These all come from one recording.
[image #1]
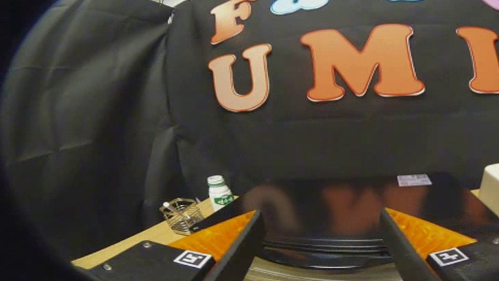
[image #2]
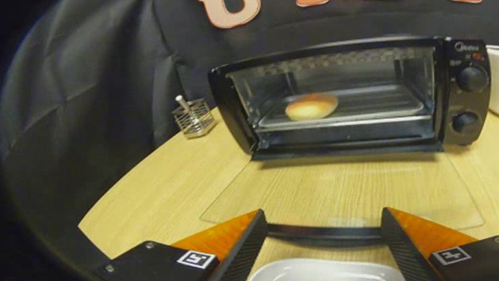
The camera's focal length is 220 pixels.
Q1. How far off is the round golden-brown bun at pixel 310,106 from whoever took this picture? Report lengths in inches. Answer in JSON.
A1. {"result_in": 13.6}

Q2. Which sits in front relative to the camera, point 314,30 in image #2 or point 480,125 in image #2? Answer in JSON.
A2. {"result": "point 480,125 in image #2"}

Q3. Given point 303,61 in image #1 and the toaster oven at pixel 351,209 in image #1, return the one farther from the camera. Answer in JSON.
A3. {"result": "point 303,61 in image #1"}

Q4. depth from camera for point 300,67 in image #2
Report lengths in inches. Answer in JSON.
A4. {"result_in": 10.7}

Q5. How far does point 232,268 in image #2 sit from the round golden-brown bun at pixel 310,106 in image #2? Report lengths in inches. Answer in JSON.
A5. {"result_in": 12.0}

